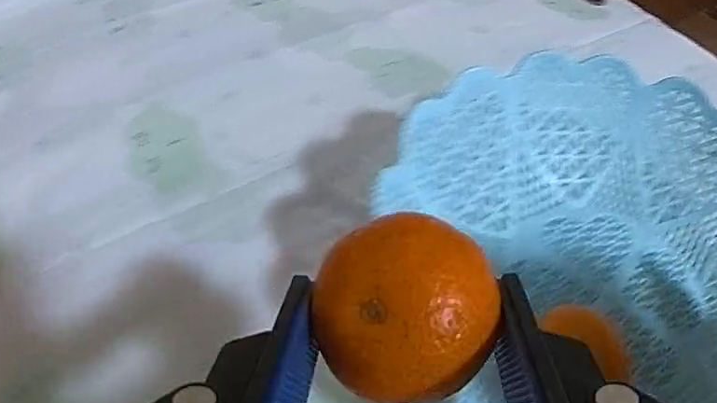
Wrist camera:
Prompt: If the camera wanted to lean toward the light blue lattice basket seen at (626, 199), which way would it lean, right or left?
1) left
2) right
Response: 2)

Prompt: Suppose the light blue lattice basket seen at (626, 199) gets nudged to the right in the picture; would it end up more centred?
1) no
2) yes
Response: 1)

